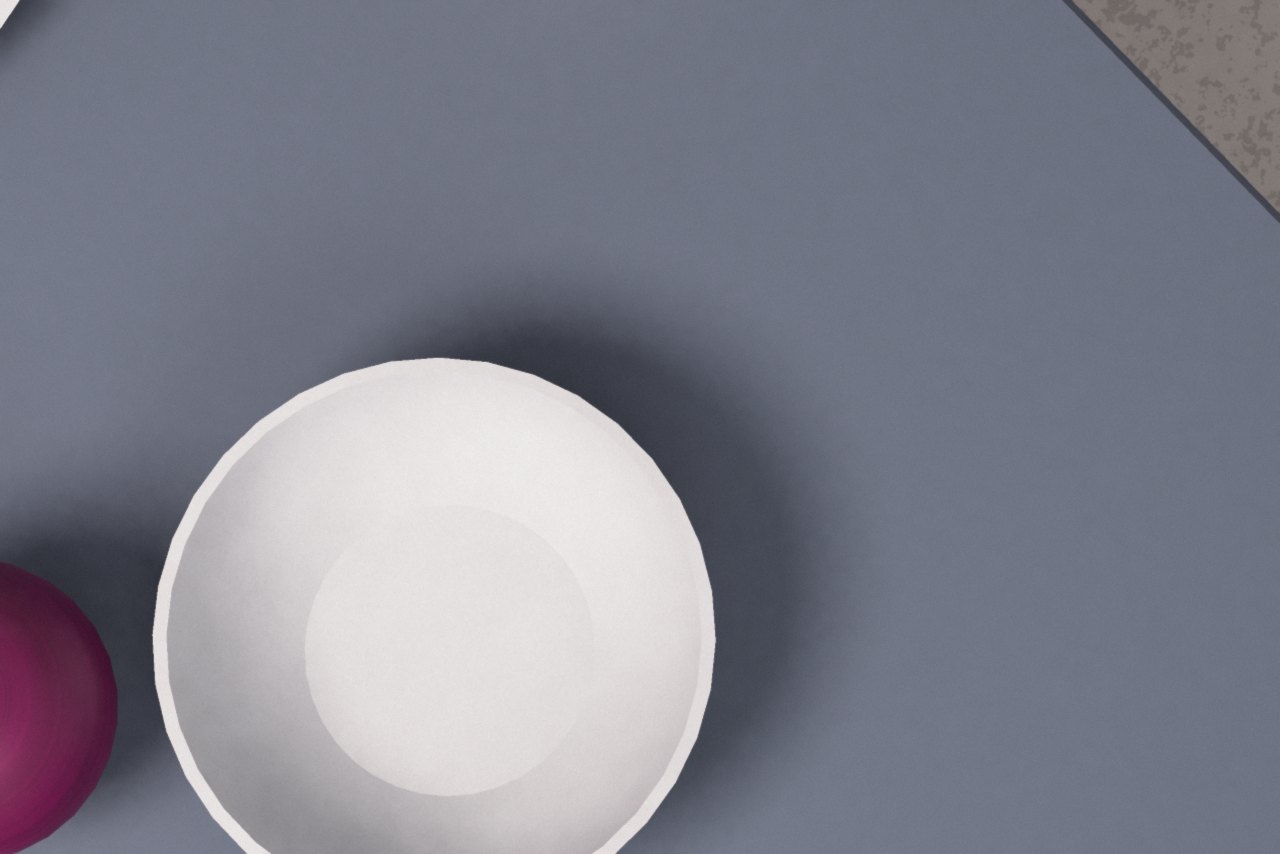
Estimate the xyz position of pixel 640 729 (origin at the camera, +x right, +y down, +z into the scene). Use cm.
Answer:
(0.0, 6.7, 93.4)

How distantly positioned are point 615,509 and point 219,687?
96 mm

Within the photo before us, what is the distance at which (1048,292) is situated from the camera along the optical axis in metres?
0.956

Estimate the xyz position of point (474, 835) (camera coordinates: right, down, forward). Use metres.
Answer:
(-0.037, 0.091, 0.938)

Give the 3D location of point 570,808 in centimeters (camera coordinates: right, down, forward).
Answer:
(-1.5, 8.4, 93.4)

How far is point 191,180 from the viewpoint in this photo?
0.973m

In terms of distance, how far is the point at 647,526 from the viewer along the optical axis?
93.4 cm

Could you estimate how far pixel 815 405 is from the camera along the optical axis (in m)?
0.956

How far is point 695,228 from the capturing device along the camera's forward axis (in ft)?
3.162

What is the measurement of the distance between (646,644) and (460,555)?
0.048 m

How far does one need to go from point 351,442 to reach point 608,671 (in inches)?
3.03

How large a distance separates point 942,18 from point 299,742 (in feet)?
0.723

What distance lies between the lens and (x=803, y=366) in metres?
0.958

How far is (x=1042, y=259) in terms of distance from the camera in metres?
0.958

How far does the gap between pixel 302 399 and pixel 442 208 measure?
6.7 cm

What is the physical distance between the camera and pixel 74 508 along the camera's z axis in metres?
0.965

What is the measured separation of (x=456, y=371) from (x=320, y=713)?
8.7 cm

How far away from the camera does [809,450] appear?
3.134 feet
